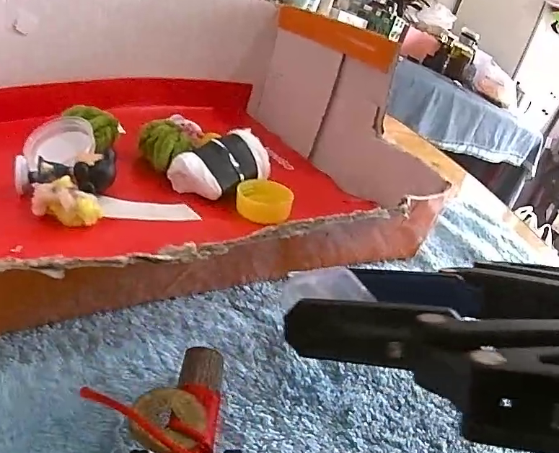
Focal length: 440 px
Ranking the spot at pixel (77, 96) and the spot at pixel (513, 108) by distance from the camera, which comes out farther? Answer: Looking at the spot at pixel (77, 96) and the spot at pixel (513, 108), the one further back is the spot at pixel (513, 108).
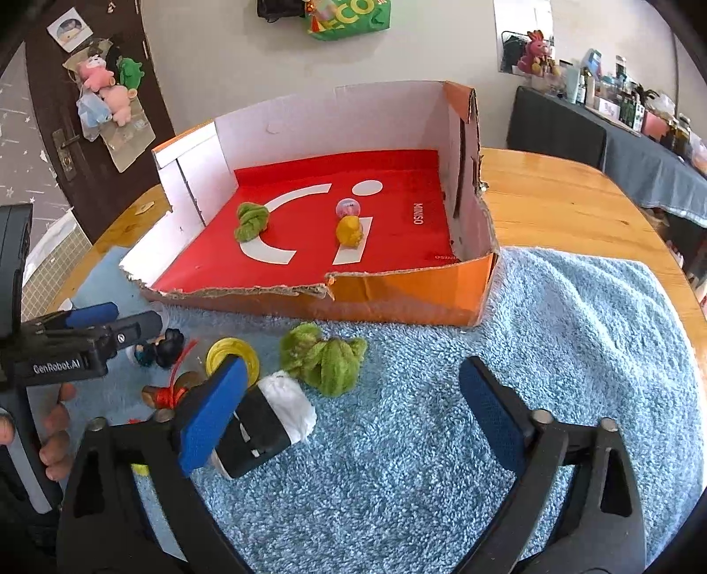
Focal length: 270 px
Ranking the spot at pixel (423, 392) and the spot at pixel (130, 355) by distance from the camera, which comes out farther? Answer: Looking at the spot at pixel (423, 392) and the spot at pixel (130, 355), the one further back is the spot at pixel (130, 355).
